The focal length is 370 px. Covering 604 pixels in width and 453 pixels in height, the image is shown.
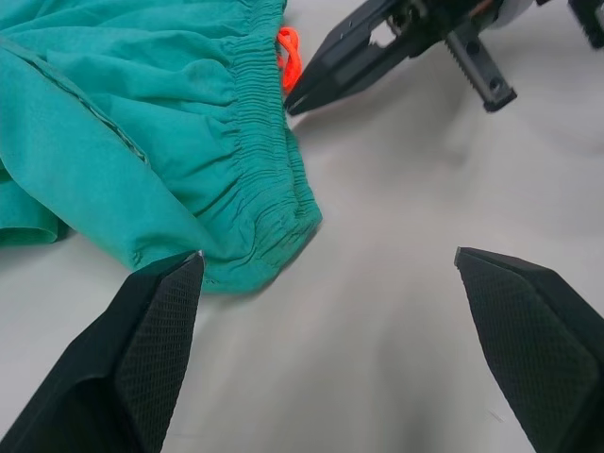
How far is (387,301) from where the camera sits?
15.1 centimetres

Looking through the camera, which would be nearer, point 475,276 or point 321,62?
point 475,276

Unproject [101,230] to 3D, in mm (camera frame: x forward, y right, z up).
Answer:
(129, -70, -1)

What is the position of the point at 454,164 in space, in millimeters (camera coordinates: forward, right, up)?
(196, 81, 34)

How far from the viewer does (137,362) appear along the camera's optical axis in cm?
6.2

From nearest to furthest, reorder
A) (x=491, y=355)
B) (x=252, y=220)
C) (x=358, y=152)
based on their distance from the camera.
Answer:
1. (x=491, y=355)
2. (x=252, y=220)
3. (x=358, y=152)

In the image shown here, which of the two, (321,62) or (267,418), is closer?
(267,418)

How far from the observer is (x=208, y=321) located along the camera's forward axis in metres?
0.15

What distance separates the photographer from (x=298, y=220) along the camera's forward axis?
0.16m

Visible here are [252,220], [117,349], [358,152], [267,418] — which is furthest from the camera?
[358,152]

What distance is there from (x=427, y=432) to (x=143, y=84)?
0.20 m

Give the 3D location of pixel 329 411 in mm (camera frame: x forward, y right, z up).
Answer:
(131, 10, -65)

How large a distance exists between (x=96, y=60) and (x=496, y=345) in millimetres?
209

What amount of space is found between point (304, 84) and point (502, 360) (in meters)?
0.16

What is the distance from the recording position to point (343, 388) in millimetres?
135

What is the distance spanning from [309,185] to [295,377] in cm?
9.3

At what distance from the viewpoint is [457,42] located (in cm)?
16.2

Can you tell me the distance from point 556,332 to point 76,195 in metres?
0.14

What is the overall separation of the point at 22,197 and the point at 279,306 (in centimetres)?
12.3

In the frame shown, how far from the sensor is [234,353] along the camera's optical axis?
142mm

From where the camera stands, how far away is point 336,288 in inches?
6.15

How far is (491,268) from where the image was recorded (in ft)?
0.28

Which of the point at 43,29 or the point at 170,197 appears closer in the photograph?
the point at 170,197
